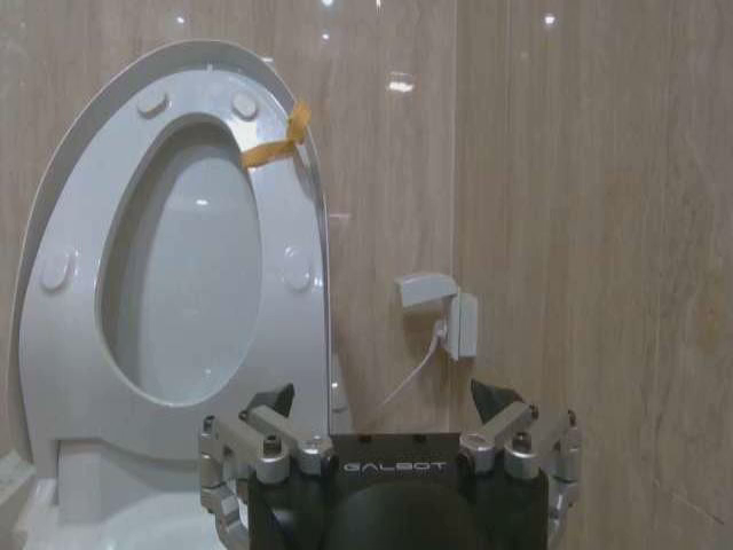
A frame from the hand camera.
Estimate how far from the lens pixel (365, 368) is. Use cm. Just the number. 80.9
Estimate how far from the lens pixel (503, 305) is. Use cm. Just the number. 64.2
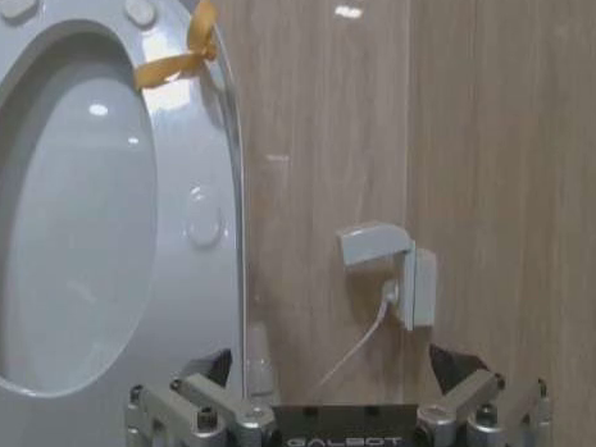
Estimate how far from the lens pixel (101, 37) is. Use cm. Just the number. 49.5
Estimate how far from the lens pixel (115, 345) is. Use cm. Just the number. 46.2
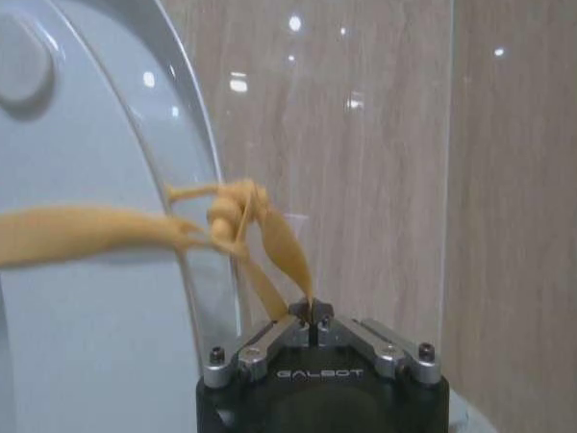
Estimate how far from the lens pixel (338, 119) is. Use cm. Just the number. 54.3
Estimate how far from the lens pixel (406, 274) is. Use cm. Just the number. 51.1
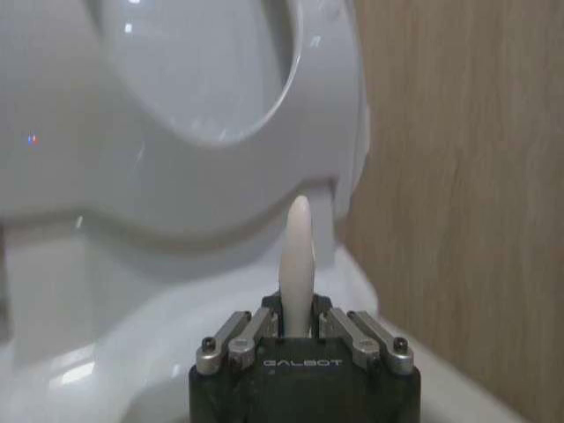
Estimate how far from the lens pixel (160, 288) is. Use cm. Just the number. 27.3
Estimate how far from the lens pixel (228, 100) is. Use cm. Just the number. 33.1
